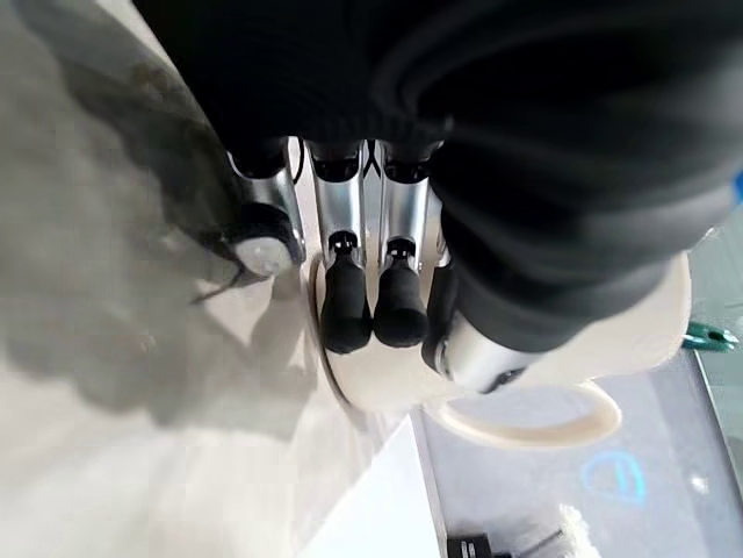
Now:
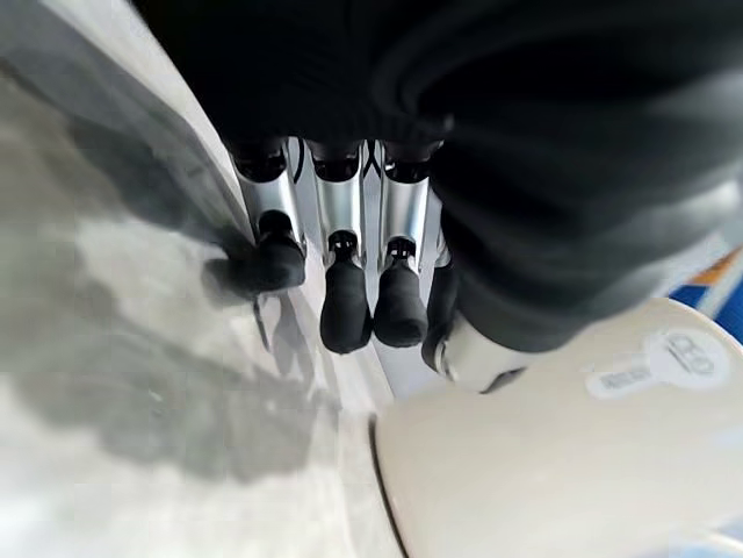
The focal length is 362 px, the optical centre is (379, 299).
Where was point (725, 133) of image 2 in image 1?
on the gripper
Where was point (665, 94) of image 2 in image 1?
on the gripper
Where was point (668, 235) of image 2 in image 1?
on the gripper
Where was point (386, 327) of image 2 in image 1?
on the gripper
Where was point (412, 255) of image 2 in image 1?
on the gripper
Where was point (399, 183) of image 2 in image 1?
on the gripper
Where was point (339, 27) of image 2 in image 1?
on the gripper
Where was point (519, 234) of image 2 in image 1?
on the gripper
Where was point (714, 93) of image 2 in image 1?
on the gripper
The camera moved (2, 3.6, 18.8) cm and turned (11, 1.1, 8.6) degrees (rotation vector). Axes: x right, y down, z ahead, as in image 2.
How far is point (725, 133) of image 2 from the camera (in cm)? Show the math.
In image 1: it moves with the camera, so can't triangulate
Estimated depth ≈ 4.3 cm
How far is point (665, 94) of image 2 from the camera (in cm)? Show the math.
In image 1: it moves with the camera, so can't triangulate
Estimated depth ≈ 4.1 cm
